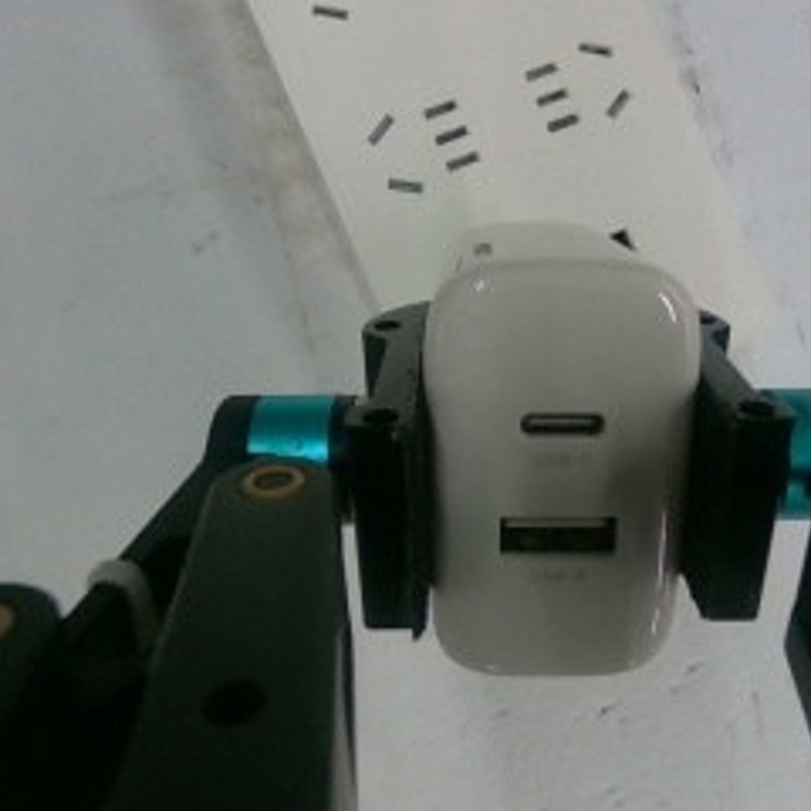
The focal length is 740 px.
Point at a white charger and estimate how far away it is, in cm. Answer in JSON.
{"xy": [559, 447], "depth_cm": 9.2}
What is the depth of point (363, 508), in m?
0.082
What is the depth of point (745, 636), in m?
0.203
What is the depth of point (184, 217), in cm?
18.5
